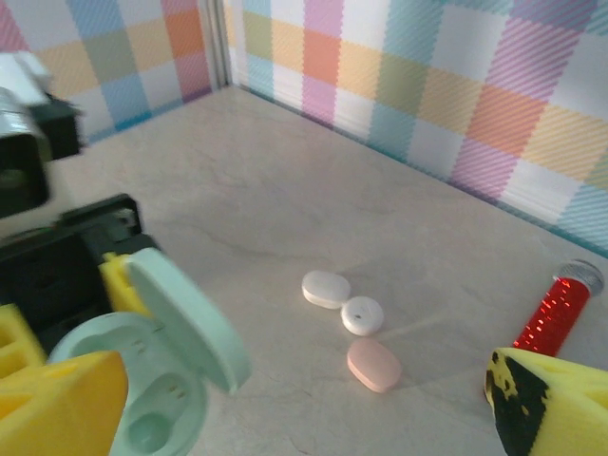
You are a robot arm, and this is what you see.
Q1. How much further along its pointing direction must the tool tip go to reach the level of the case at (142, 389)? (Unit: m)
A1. 0.018

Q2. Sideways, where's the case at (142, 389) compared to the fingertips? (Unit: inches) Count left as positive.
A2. 2.1

